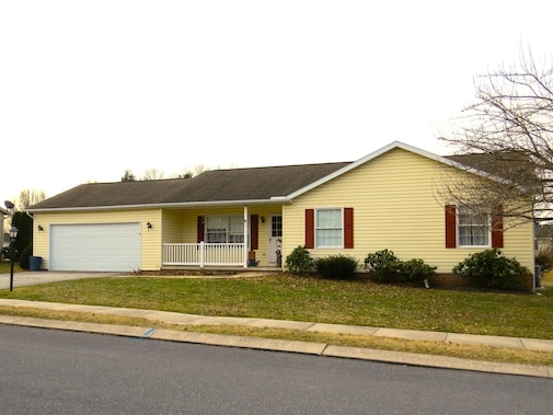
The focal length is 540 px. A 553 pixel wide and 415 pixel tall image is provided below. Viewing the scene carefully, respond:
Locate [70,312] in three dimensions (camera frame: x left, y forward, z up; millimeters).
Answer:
(4313, 11190, -2202)

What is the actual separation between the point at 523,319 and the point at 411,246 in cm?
665

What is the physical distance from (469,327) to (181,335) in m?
5.41

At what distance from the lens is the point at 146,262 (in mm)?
22110

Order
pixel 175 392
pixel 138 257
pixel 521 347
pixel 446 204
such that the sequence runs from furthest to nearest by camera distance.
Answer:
pixel 138 257
pixel 446 204
pixel 521 347
pixel 175 392

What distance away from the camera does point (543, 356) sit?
8.01 meters

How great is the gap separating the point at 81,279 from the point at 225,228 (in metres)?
6.54

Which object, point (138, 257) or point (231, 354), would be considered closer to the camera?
point (231, 354)

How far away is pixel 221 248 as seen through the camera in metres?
21.2

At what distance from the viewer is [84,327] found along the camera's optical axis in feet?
32.7

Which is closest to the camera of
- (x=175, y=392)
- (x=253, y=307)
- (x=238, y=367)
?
(x=175, y=392)

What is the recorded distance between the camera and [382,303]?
13272 millimetres

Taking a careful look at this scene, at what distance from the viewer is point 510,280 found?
16688 mm

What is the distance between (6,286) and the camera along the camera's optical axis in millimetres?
16201

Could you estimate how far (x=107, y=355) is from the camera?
783 centimetres

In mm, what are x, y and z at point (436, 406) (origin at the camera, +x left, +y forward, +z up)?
(-1674, 5705, -2089)

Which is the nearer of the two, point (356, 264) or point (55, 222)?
point (356, 264)

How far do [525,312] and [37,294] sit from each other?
39.6 ft

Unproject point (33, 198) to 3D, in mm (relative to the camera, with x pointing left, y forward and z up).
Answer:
(30098, 66007, 1084)

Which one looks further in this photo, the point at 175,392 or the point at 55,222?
the point at 55,222

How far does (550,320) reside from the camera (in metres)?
11.5

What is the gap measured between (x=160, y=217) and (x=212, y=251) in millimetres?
2662

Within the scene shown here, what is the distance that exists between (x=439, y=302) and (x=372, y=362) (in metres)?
6.62
